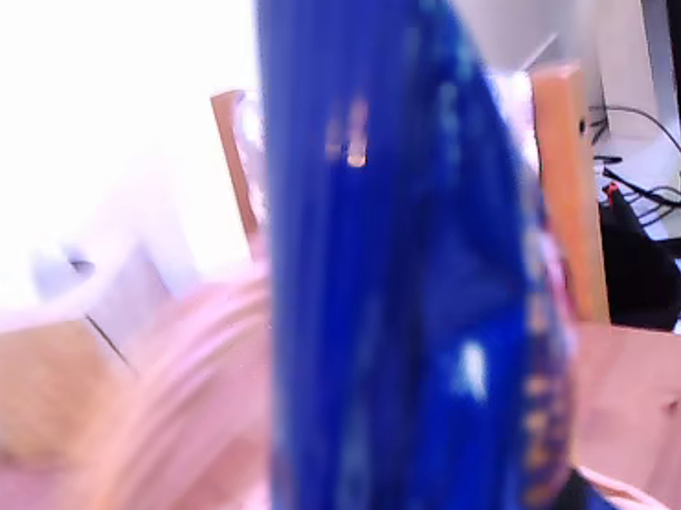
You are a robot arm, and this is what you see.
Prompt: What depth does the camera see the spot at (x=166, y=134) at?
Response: 71.6 centimeters

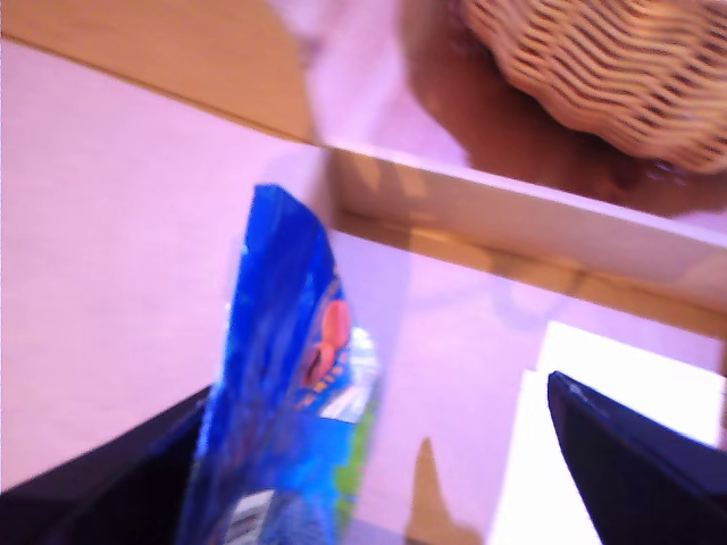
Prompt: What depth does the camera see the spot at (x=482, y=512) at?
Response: 22.2 centimeters

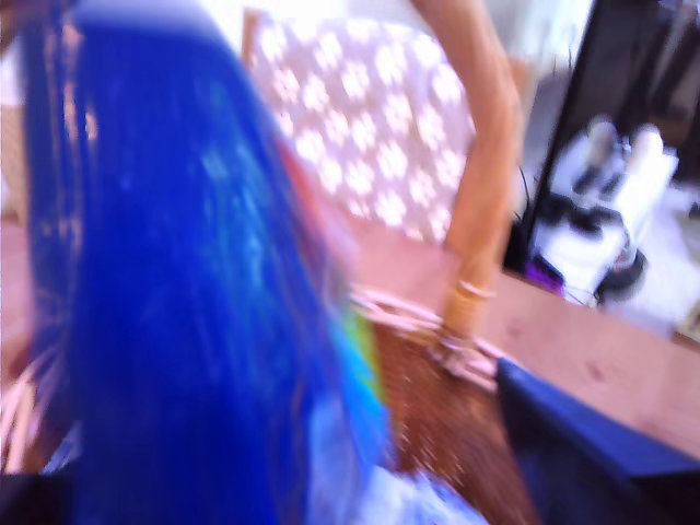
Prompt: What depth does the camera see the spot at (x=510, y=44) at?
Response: 100.3 centimeters

